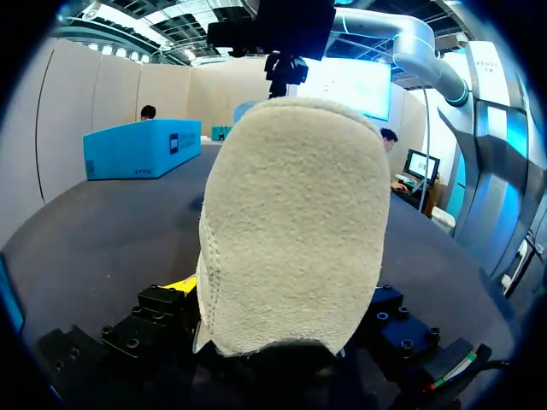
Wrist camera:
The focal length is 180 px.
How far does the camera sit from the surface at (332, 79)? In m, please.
1.492 m.
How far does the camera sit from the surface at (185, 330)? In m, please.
0.060 m.
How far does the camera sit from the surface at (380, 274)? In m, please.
0.156 m.
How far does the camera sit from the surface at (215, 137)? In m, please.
1.836 m.
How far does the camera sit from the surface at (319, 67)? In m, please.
1.504 m.
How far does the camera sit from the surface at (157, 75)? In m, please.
1.589 m.
